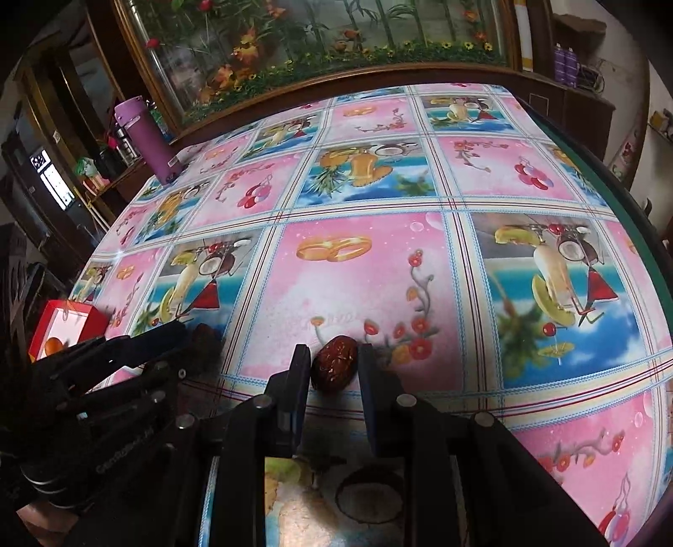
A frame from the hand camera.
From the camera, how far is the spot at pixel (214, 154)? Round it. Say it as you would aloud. Forty-one centimetres
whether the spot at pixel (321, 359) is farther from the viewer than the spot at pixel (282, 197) No
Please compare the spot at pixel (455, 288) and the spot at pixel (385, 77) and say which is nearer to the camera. The spot at pixel (455, 288)
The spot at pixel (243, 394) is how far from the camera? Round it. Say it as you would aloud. Thirteen centimetres
